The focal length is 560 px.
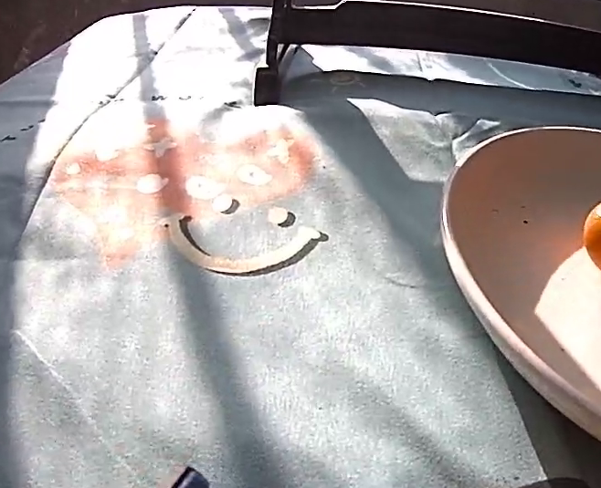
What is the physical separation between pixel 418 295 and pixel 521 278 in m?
0.05

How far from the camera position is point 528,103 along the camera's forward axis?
0.41m

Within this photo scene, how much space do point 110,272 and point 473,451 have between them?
0.17m

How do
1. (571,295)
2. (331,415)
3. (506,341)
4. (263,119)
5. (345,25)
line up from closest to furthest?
(506,341)
(331,415)
(571,295)
(263,119)
(345,25)

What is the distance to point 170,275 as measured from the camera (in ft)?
0.82

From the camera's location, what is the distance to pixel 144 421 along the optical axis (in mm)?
188

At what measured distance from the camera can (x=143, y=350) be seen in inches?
8.45

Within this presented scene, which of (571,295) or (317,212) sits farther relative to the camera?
(317,212)

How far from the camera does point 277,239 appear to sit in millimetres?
271

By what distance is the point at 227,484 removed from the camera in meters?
0.17

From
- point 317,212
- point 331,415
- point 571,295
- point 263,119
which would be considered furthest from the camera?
point 263,119

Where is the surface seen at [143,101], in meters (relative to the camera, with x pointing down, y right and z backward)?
(-0.106, -0.119, -0.398)

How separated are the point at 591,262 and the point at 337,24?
30.0 centimetres

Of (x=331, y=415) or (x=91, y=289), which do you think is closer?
(x=331, y=415)

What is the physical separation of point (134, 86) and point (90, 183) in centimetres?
15.8

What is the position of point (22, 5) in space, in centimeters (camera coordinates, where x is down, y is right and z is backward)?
(-51.5, -62.4, -103.1)

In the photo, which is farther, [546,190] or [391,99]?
[391,99]

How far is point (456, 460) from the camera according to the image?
0.17 m

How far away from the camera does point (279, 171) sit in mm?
321

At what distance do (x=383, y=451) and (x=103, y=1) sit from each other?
43.11 inches

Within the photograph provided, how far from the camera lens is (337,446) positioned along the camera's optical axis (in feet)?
0.59

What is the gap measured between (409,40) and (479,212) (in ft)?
0.81

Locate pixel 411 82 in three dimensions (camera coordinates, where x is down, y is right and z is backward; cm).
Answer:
(-13.2, 8.5, -43.8)
